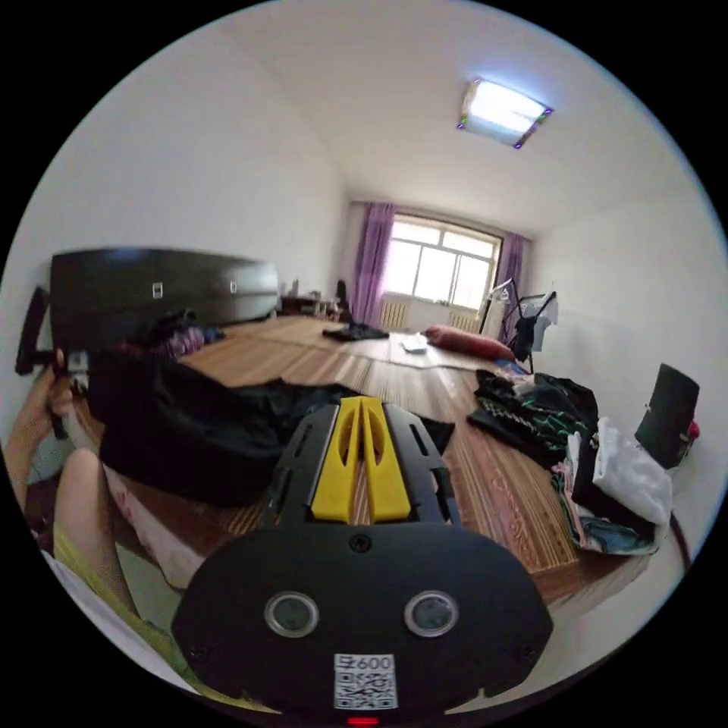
Tell me the distance from the camera to the spot at column 487, row 252. [metres] Roughly is fine. Answer in a sentence. -> From where the picture was taken, the spot at column 487, row 252 is about 4.7m away.
How far back from the lens is the spot at column 245, row 199 in metres? Roughly is fine. Answer in a sentence. -> From the viewpoint of this photo, the spot at column 245, row 199 is 1.6m away.
I'd like the distance from the camera to the spot at column 259, row 280. [metres] Roughly is fine. Answer in a sentence. -> Relative to the camera, the spot at column 259, row 280 sits at a depth of 2.3m.
does the camera sit more than 4m from the spot at column 410, row 232 -> yes
Is the spot at column 383, row 392 set back farther from the camera than the spot at column 301, row 265? -> no
distance from camera to the spot at column 373, row 271 in metres? Roughly is fine. Answer in a sentence. -> The z-distance from the camera to the spot at column 373, row 271 is 4.9m.
